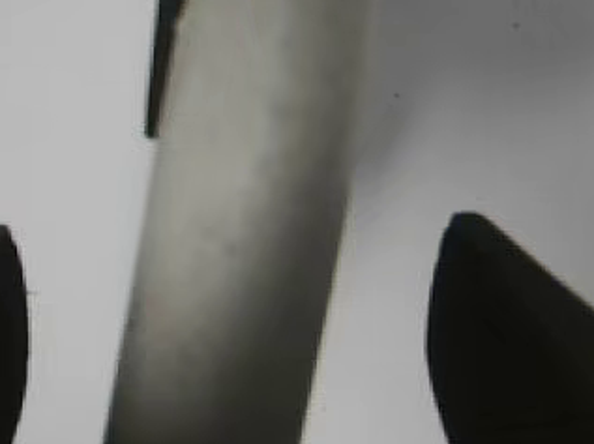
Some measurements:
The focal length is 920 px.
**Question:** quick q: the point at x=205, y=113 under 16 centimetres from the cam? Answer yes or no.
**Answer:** Yes.

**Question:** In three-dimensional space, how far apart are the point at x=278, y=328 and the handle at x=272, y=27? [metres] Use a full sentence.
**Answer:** Going straight from the point at x=278, y=328 to the handle at x=272, y=27 covers 0.028 metres.

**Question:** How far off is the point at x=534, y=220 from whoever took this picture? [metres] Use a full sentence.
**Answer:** From the lens, the point at x=534, y=220 is about 0.254 metres away.

